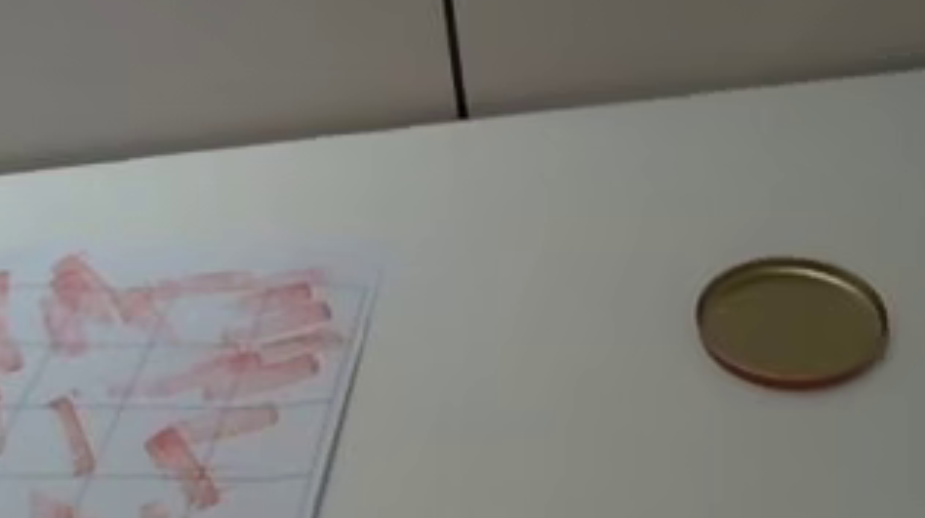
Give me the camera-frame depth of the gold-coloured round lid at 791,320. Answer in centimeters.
Around 40.1 centimeters.
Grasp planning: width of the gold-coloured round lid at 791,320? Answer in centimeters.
Around 6.4 centimeters.
